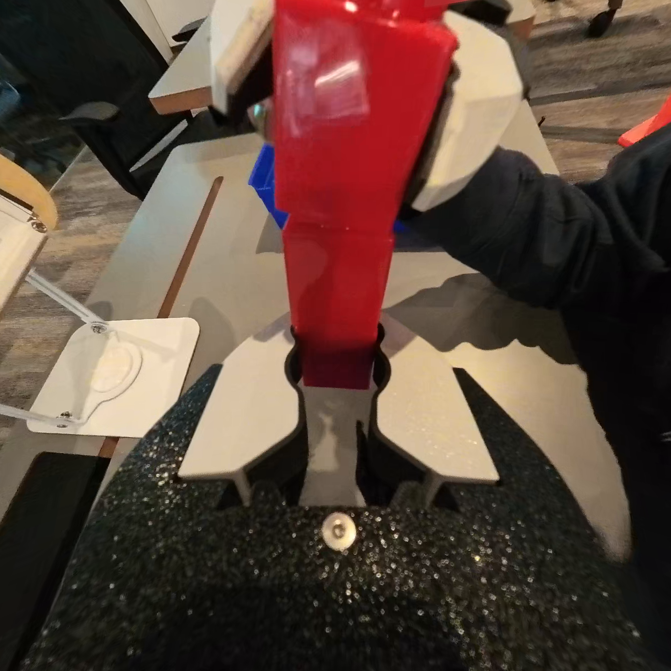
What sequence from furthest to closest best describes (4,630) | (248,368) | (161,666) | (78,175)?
1. (78,175)
2. (4,630)
3. (248,368)
4. (161,666)

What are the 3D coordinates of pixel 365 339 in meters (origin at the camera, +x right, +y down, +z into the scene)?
(0.011, 0.001, 0.106)

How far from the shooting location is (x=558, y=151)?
1375mm

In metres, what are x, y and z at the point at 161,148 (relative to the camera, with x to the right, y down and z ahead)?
(-0.726, -0.779, 1.173)

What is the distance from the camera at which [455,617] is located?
1.61 inches

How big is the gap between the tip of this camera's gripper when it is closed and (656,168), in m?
0.28

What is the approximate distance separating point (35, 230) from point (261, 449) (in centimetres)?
39.5

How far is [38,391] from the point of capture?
41.7cm

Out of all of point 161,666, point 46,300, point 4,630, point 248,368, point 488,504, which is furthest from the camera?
point 46,300

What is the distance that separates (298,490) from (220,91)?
1.012 ft

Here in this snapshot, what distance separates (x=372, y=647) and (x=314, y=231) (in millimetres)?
80

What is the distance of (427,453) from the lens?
0.220 feet

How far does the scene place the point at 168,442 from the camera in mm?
69

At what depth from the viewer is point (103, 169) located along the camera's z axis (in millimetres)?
2193

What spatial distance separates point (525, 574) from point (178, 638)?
52 mm

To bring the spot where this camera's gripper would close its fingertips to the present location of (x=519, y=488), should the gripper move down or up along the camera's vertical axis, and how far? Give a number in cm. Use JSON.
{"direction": "down", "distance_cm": 4.2}

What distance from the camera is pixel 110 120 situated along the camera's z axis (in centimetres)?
77.6

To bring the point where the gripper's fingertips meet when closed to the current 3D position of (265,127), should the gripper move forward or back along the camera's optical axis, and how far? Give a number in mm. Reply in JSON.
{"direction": "back", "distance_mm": 46}

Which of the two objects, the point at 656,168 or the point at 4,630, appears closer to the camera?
the point at 656,168

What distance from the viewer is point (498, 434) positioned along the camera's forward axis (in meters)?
0.07

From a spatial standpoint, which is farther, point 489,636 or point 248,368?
point 248,368

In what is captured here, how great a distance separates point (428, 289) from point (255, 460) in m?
0.34

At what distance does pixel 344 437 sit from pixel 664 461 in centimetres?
26.3

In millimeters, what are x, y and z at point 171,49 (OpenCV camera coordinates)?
(-1840, -3212, 3158)

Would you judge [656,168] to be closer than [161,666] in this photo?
No

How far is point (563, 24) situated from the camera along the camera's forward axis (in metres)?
1.92

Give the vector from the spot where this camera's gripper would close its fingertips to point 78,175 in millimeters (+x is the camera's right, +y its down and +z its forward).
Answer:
(-2038, -1254, 2085)
